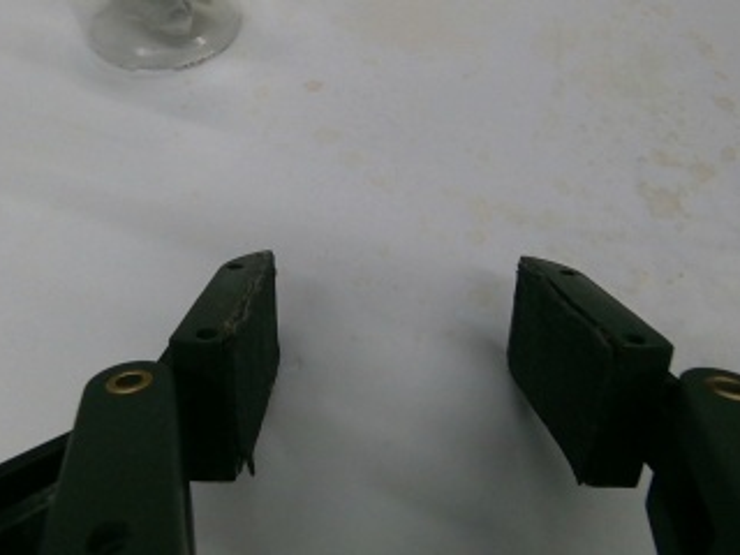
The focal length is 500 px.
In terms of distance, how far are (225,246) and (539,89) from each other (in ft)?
0.35

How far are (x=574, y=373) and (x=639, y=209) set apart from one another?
0.259ft

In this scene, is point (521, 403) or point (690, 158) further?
point (690, 158)

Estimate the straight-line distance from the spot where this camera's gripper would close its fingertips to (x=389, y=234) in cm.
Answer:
2.1

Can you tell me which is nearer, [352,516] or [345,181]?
[352,516]

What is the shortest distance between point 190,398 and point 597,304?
6.0 cm

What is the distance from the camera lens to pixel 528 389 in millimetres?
94

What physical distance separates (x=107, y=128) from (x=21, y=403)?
77 mm

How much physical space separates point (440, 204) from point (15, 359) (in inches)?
4.07

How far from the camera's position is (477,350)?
11.1 cm

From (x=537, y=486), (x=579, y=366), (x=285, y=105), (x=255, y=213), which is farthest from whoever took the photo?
(x=285, y=105)

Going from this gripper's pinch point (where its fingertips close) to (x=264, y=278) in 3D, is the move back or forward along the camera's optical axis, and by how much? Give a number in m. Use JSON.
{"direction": "back", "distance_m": 0.026}

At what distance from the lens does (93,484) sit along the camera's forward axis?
4.7 cm

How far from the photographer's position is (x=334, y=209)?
128 mm

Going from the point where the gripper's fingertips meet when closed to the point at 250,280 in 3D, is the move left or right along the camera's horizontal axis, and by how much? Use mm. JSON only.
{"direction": "left", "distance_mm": 25}

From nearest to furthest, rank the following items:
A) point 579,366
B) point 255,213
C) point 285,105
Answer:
point 579,366 → point 255,213 → point 285,105

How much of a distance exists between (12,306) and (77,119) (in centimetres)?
5.9

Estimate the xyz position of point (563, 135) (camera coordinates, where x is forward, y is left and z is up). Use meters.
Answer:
(0.146, -0.055, 0.041)

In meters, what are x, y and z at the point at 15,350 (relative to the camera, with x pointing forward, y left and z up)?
(0.104, 0.075, -0.015)

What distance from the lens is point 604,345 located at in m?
0.07

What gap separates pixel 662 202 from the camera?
0.14 meters

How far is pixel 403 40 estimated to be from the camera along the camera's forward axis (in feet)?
0.54

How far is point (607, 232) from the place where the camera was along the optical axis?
129 millimetres

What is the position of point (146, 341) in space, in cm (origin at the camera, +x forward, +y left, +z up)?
(10.7, 4.8, -1.4)

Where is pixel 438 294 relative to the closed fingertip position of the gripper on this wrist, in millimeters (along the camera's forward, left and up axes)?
(4, -11, 2)

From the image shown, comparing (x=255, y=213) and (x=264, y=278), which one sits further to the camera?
(x=255, y=213)

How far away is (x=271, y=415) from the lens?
0.331ft
